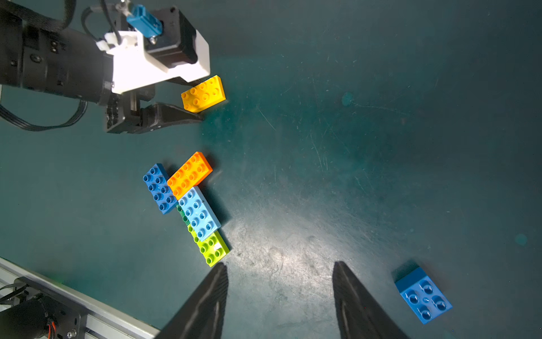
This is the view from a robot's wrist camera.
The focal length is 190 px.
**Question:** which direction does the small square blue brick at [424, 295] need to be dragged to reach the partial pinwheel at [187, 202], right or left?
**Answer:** left

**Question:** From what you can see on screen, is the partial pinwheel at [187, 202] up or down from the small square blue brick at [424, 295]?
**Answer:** up

